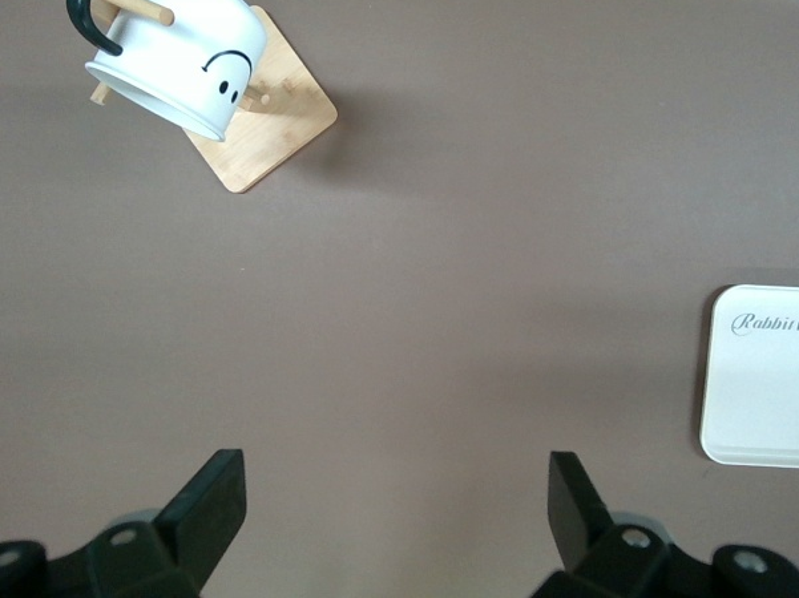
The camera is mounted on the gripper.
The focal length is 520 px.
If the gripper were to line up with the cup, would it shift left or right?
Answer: left
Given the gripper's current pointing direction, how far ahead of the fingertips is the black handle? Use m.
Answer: 0.150
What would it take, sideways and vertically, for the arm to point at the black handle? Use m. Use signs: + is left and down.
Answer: [0.194, -0.205]
